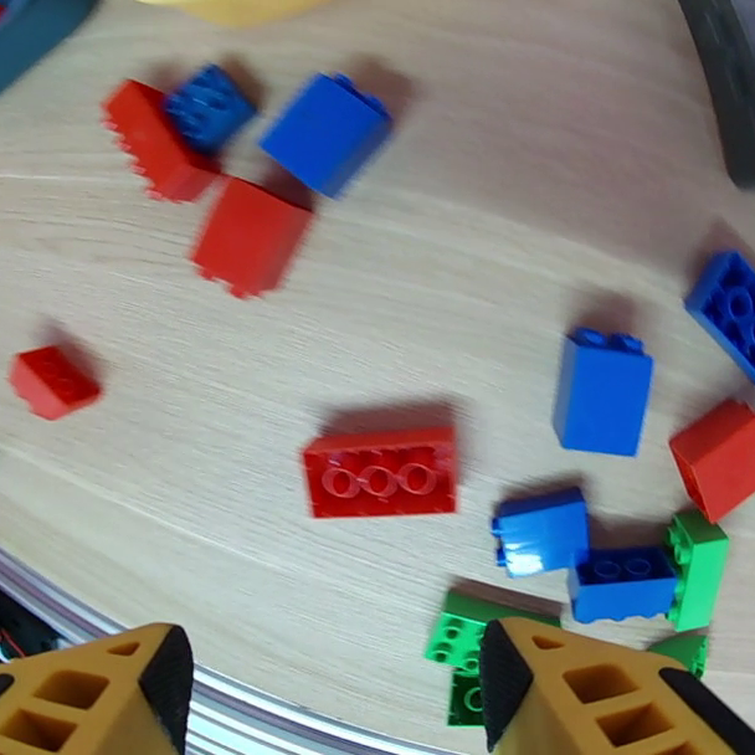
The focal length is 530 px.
**Sideways adjustment for the small blue brick at [542, 532]? I need it in centimetres. Leave out the unit. Use signs: + is left.**
-9

**How far does the hand have to reach forward to get level with the green bricks at [697, 566]? I need it in centimetres. Leave out the unit.**
6

**For the green bricks at [697, 566], what's the left/right correction for the gripper? I need it in centimetres. Leave out the unit. Use signs: + is left.**
-16

**How far is the long red brick at [380, 473] laterally from where the fingertips are? I need it in centimetres. Leave out the unit. Positive means left.**
-2

**What's the depth of the small blue brick at [542, 532] in this frame? I need it in centimetres. Leave out the unit.**
20

